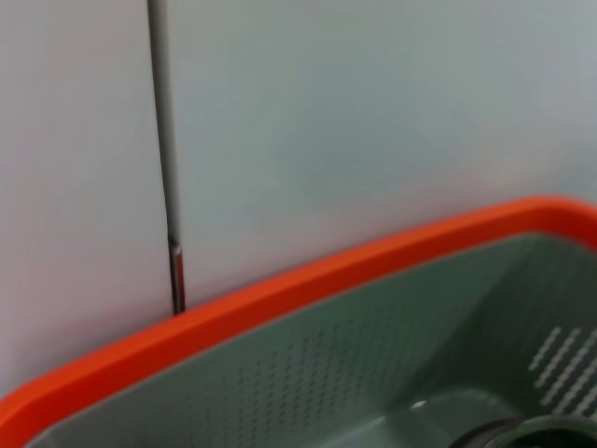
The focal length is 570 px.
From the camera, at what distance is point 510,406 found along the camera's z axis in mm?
433

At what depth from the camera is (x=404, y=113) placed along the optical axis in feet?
0.851

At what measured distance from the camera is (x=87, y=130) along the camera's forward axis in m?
0.201

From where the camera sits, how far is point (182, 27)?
0.612ft

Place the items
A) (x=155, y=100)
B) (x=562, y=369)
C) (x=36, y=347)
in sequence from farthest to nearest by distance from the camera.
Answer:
(x=562, y=369) > (x=36, y=347) > (x=155, y=100)

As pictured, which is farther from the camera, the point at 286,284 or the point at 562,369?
the point at 562,369

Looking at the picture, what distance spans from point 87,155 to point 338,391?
0.232 m

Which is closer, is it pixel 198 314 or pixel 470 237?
pixel 198 314

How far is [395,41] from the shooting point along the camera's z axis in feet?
0.751

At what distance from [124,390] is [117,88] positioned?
13.4 cm

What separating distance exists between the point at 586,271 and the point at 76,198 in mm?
296

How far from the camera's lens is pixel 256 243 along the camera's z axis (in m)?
0.273

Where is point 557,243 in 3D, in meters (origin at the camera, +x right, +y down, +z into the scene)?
(0.163, 0.010, 0.353)

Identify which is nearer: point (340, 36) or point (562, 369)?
point (340, 36)

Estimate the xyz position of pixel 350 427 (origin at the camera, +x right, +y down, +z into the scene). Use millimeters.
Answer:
(41, 142, 407)

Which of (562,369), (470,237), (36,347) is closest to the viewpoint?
(36,347)

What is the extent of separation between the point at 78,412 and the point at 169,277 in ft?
0.225

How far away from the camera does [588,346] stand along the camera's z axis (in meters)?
0.370

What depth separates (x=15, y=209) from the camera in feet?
0.679

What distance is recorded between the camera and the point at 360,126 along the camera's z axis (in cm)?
25.2

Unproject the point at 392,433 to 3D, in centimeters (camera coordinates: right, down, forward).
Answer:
(7.1, 14.7, 40.9)

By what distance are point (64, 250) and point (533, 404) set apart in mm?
356

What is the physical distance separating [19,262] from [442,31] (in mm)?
194
